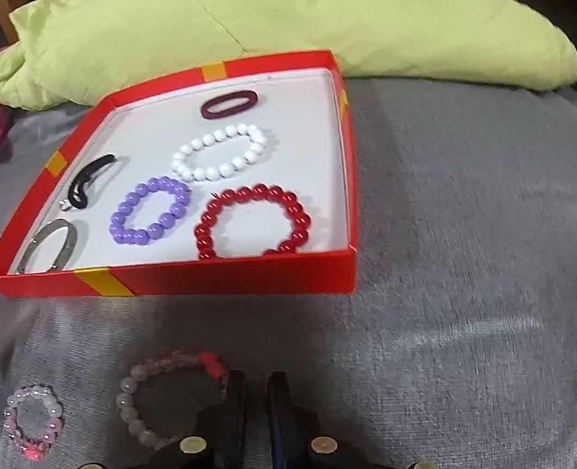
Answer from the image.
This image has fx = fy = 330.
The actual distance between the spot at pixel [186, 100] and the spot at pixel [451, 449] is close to 36.2 cm.
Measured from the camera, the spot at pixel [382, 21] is 28.4 cm away.
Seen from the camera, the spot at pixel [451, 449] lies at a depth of 9.8 cm.
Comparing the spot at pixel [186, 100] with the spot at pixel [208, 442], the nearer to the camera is the spot at pixel [208, 442].
